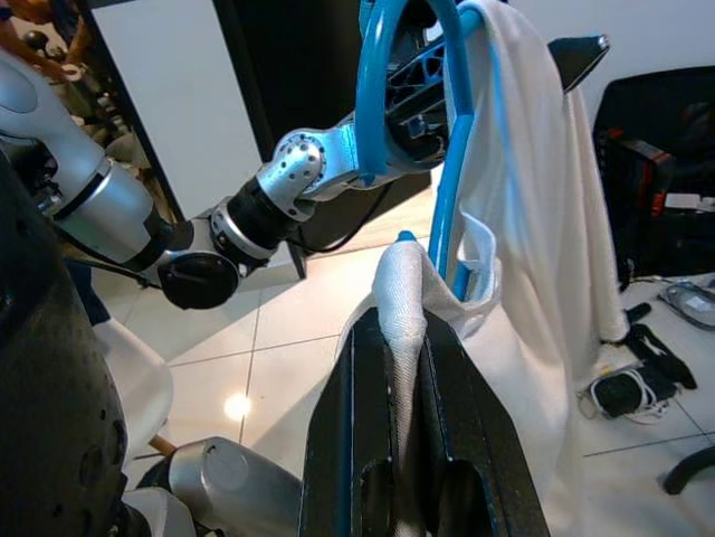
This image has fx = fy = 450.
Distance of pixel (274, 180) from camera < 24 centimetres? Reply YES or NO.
NO
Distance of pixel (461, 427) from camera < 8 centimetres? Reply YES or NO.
YES
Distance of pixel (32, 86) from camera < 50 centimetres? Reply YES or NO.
YES
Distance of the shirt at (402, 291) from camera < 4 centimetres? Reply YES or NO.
NO
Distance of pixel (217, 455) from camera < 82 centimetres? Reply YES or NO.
YES
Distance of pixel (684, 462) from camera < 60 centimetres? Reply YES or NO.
NO
